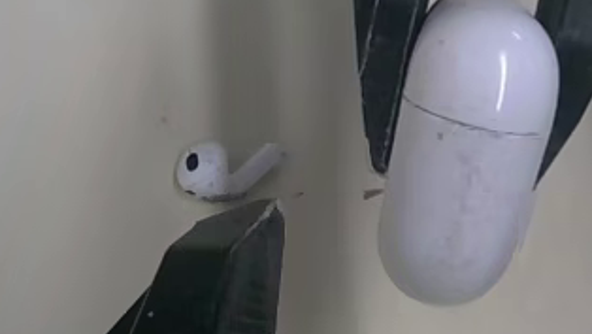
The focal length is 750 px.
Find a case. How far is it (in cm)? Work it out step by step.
Pixel: (466, 144)
Edges: (396, 131), (539, 163)
Apparent size = sqrt((539 - 396)^2 + (163 - 131)^2) = 147 px
Real size ≈ 1.9 cm
Distance = focal length * real size / apparent size = 750 * 1.9 / 147 = 9.7 cm
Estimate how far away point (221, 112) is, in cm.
23.2
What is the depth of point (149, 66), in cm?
23.5
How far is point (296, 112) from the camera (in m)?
0.239
